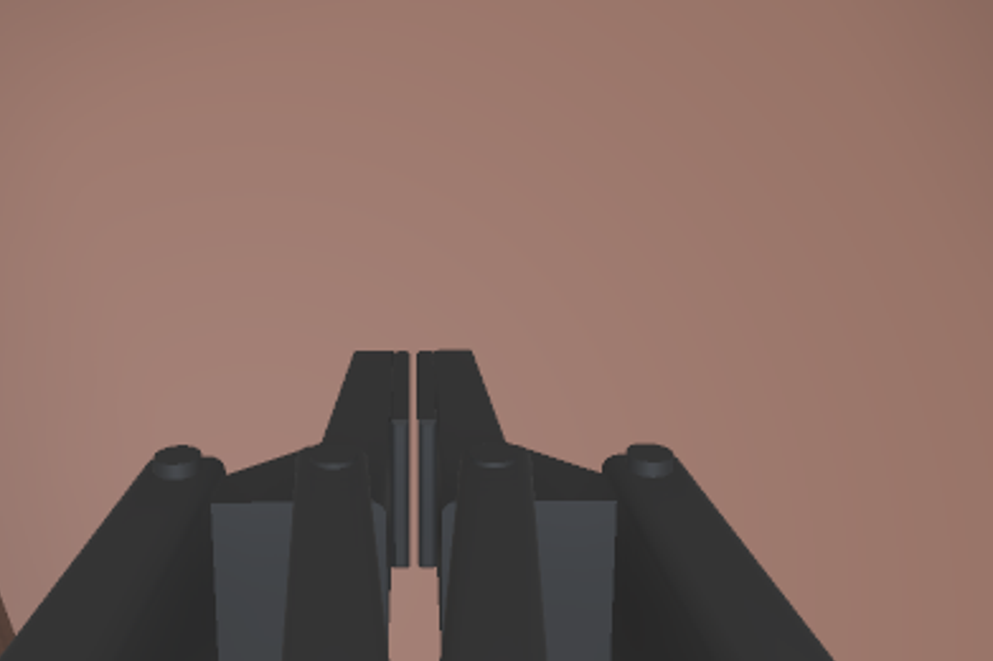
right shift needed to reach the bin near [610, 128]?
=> Yep
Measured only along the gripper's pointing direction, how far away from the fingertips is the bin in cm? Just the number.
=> 8.4
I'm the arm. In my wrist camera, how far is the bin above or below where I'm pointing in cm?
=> up by 2.9
